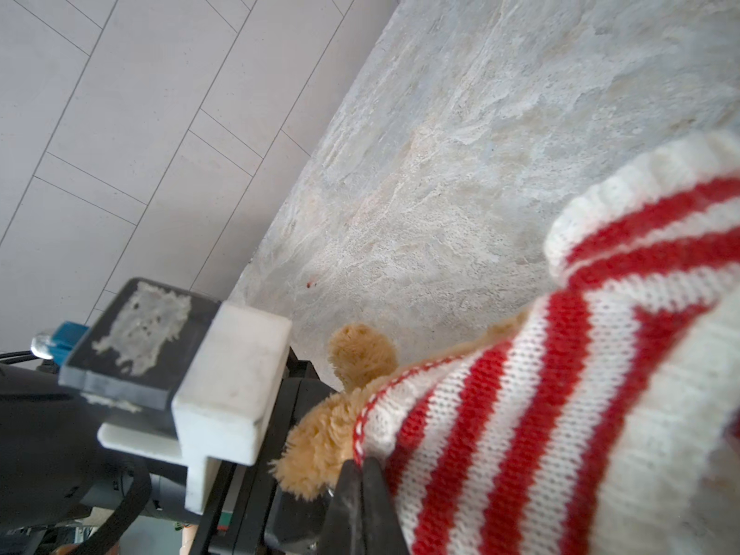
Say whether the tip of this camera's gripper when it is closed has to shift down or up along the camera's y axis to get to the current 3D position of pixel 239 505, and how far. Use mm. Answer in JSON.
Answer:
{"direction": "down", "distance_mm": 24}

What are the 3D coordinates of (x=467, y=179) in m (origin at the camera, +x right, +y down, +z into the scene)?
(0.097, -0.090, 0.325)

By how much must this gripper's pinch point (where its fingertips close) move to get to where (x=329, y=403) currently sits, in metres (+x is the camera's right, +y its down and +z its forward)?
(-0.010, -0.010, 0.027)

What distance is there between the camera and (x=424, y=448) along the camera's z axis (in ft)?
0.31

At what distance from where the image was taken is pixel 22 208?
0.44 m

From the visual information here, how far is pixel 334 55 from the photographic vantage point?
59.7 cm

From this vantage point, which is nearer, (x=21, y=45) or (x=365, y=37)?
(x=21, y=45)

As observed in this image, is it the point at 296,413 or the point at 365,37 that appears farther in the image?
the point at 365,37

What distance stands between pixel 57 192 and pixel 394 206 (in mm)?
502

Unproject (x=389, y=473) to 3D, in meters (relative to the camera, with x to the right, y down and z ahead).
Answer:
(0.006, 0.057, 0.093)

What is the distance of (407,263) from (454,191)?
8.3 centimetres

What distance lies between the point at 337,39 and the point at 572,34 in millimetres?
418

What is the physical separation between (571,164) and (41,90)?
63.8 centimetres

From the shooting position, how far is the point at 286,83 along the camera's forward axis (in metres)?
0.57

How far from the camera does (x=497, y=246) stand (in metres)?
0.28

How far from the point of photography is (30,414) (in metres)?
0.10

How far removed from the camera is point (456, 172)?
0.34 metres

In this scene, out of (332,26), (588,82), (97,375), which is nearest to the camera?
(97,375)

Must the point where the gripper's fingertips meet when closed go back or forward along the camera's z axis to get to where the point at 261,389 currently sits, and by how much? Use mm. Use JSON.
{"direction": "back", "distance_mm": 17}

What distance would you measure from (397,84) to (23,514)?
528 mm

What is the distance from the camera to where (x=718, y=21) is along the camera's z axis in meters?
0.24

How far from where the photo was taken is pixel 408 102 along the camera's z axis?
1.436 ft

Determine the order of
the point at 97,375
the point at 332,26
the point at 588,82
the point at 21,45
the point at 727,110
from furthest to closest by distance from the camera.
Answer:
the point at 332,26 → the point at 21,45 → the point at 588,82 → the point at 727,110 → the point at 97,375

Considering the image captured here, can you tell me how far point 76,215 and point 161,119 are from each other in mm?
192

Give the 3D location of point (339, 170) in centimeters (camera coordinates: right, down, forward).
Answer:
(-5.0, -15.1, 48.9)

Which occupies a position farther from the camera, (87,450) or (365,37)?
(365,37)

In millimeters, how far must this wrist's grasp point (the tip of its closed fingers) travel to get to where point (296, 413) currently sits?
53
